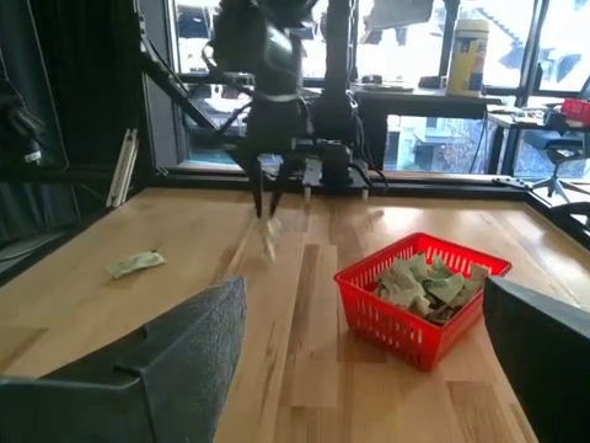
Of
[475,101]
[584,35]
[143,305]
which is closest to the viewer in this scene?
[143,305]

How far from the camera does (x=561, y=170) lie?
9.972ft

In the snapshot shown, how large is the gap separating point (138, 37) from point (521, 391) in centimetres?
71.7

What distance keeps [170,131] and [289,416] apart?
64.0cm

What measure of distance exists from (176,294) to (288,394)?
0.18m

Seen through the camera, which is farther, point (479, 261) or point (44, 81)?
point (44, 81)

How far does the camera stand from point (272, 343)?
0.36 metres

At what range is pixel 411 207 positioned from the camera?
2.258 feet

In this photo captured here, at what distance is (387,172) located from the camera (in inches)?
33.27

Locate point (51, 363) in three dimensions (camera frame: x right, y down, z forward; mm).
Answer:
(-198, 116, 343)

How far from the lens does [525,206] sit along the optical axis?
701mm

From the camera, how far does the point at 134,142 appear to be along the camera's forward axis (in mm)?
682

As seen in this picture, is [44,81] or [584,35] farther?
[584,35]

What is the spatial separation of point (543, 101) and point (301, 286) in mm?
3296

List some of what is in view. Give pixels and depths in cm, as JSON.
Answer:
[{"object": "basket", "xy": [427, 281], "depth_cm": 36.7}]

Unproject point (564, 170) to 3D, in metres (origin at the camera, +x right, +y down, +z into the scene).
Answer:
(2.195, -0.416, 3.034)

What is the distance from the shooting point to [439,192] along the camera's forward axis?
2.424ft

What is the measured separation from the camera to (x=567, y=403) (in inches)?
2.76
